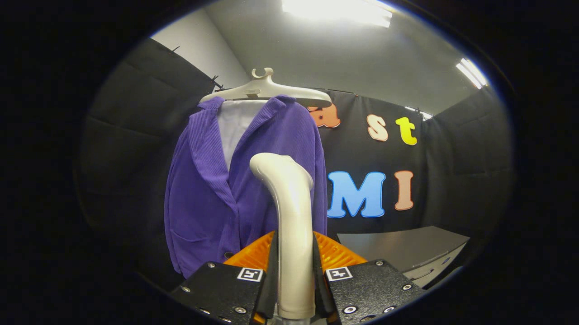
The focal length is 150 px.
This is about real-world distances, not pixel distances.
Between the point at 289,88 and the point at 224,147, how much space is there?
23.5cm

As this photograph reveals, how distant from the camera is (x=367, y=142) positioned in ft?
2.804

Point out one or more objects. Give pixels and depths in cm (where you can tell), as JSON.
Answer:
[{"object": "purple jacket", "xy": [212, 189], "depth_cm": 22.3}, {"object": "pale hanger", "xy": [264, 90]}, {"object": "garment steamer", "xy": [289, 216], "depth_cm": 11.9}, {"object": "grey cabinet", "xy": [407, 248]}]

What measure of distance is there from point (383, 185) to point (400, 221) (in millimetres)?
312

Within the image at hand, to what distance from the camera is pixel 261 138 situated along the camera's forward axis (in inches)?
10.52

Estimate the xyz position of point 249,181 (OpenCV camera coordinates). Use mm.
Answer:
(-77, 26, 248)

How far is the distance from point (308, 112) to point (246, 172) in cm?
19.7

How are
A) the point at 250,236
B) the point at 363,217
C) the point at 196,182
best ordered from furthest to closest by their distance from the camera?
1. the point at 363,217
2. the point at 196,182
3. the point at 250,236

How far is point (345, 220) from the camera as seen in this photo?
75.0 centimetres

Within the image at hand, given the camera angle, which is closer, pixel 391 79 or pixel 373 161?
pixel 373 161

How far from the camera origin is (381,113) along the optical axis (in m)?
0.909

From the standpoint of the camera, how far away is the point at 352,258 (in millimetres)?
77

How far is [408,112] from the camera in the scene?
0.897m

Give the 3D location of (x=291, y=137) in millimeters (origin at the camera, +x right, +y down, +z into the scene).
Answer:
(-6, -65, 272)

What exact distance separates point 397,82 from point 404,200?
256.1 cm

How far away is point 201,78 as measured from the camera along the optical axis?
0.775m

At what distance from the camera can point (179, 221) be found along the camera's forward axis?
9.15 inches

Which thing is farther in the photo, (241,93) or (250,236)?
(241,93)
